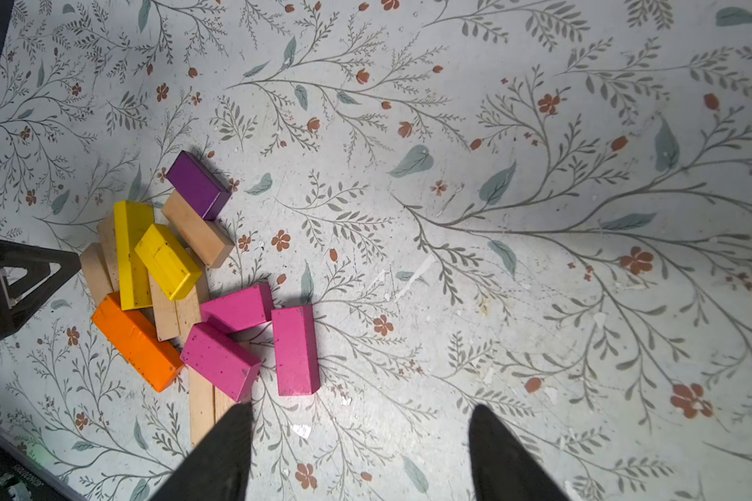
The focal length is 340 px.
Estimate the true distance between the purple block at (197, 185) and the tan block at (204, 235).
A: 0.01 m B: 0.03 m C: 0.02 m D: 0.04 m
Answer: D: 0.04 m
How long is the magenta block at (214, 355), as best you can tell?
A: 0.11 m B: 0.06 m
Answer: B: 0.06 m
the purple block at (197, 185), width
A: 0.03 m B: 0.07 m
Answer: A: 0.03 m
